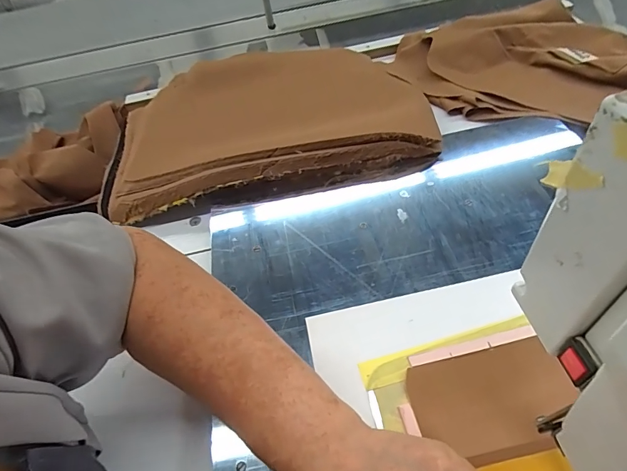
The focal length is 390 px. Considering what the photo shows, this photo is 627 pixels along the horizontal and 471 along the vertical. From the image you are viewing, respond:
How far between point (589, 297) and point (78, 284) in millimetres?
282

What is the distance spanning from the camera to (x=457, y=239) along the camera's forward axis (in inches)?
15.97

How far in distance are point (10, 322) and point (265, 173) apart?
0.980ft

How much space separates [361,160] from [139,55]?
666 mm

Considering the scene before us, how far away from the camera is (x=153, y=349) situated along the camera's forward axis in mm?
282

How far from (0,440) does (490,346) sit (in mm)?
333

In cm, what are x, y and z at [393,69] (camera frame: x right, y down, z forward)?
(12.5, -25.9, 61.5)

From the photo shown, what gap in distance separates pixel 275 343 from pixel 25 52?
128.5cm

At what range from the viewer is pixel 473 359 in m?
0.323

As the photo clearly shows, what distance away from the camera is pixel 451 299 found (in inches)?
14.35

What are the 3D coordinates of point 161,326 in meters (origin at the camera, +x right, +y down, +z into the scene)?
(-0.108, 0.064, 0.280)

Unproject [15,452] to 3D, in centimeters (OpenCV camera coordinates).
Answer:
(-15.8, 11.5, 20.9)

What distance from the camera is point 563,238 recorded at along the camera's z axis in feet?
0.553

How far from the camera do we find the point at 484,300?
35.8 cm

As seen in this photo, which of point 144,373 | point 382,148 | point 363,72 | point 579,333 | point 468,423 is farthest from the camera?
point 363,72

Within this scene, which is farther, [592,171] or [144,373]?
[144,373]

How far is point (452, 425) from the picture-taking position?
0.973 feet

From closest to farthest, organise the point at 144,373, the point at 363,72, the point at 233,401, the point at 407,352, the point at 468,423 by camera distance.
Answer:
the point at 233,401 → the point at 468,423 → the point at 407,352 → the point at 144,373 → the point at 363,72

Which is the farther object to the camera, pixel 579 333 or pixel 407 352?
pixel 407 352

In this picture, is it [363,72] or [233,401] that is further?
[363,72]

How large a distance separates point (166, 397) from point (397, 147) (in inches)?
14.27

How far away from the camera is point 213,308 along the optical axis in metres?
0.291

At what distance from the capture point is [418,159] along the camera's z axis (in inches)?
19.05
